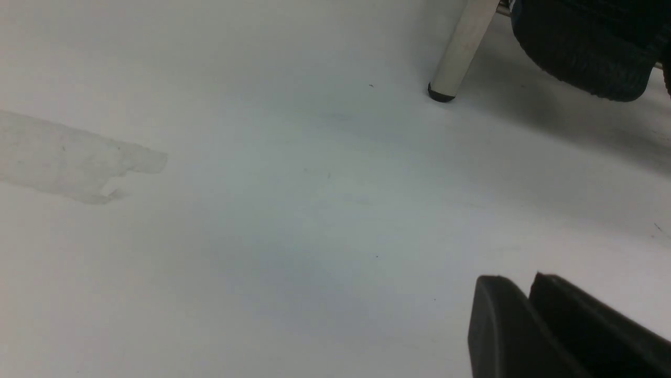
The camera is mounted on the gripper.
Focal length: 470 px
nearer the camera, point (95, 288) or point (235, 208):
point (95, 288)
depth reading for point (519, 241):
0.292 meters
dist point (142, 117) to point (192, 331):
0.144 meters
